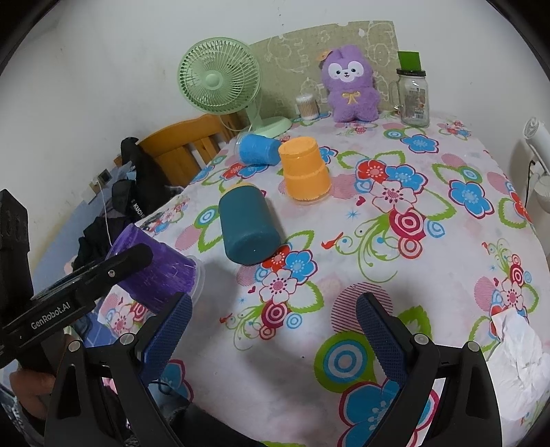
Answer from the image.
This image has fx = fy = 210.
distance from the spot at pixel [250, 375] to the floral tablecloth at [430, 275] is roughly 200 millimeters
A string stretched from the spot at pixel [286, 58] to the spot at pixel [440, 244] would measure 618 millimeters.
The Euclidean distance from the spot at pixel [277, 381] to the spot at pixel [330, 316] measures 78 millimeters.
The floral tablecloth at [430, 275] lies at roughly 167 millimeters from the camera.
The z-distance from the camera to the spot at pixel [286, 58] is 461 millimeters.
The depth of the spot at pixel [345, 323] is 173 millimeters.
